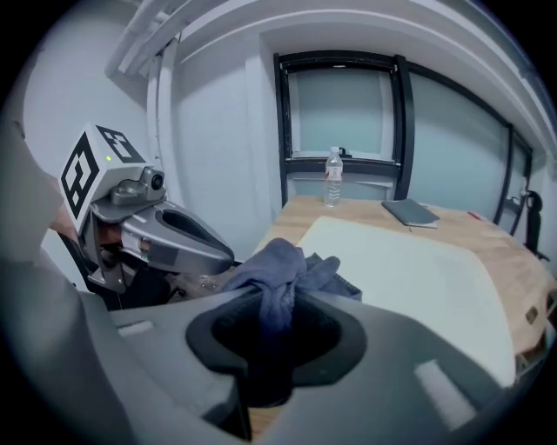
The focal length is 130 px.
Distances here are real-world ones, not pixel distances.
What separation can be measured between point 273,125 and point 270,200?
50.6 centimetres

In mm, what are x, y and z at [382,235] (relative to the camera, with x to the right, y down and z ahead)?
(178, 23, 193)

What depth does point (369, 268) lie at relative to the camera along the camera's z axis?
0.459ft

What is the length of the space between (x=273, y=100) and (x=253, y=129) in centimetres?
32.7

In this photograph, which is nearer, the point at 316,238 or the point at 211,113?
the point at 316,238

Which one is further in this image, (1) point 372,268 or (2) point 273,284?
(1) point 372,268

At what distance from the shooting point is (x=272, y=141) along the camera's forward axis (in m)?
0.772

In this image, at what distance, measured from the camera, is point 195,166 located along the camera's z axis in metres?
0.877

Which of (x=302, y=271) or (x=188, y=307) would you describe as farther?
(x=302, y=271)

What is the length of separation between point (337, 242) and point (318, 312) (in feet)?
0.459

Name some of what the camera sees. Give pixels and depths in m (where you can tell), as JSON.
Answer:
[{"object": "board", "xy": [401, 268]}, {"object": "cloth", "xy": [280, 261], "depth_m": 0.112}]

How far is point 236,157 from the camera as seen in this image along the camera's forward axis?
0.755 metres

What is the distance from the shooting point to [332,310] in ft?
0.212

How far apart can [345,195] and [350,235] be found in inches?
35.60

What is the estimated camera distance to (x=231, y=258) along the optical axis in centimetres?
12.7

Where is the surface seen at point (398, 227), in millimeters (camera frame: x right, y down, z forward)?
(369, 14, 327)

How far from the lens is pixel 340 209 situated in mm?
479

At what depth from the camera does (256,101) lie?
22.41 inches
